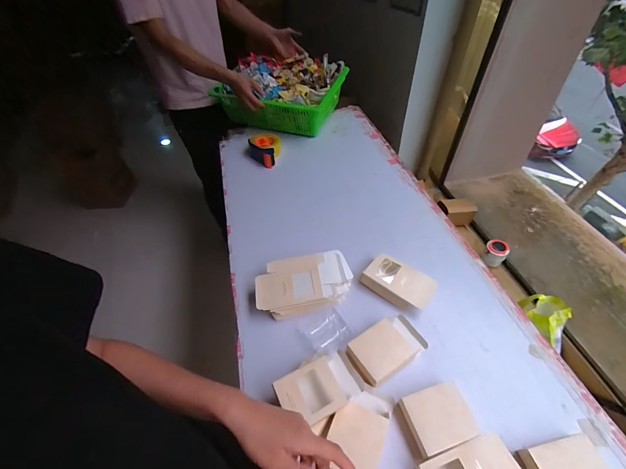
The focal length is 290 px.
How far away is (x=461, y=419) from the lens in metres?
0.498

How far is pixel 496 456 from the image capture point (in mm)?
463

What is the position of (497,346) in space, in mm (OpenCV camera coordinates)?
(393, 239, 617)

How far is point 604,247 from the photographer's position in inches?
56.99

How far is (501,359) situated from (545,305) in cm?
73.1

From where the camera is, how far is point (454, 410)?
50.7 centimetres

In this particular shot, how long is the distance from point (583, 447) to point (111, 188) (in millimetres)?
2377

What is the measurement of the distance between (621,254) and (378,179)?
1.355 meters

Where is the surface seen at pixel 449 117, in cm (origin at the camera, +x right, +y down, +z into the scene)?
(81.5, -69.8, 172.4)

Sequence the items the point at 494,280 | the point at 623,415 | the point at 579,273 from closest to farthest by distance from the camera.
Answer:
the point at 494,280 → the point at 623,415 → the point at 579,273

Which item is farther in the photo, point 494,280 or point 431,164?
point 431,164

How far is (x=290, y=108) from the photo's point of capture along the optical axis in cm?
112.4

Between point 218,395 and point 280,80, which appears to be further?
point 280,80

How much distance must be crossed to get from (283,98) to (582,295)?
1644mm

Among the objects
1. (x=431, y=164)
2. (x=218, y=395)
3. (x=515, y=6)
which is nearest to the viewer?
(x=218, y=395)

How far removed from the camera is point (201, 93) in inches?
49.23

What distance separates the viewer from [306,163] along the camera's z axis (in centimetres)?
115.8

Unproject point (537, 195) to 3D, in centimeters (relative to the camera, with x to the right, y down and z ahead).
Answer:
(138.3, -23.8, 178.2)

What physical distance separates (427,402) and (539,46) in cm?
156.5

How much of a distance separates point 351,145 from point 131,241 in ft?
5.778

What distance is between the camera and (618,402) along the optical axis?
37.40 inches

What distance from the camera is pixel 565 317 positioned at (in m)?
1.046

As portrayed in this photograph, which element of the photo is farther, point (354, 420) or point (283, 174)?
point (283, 174)
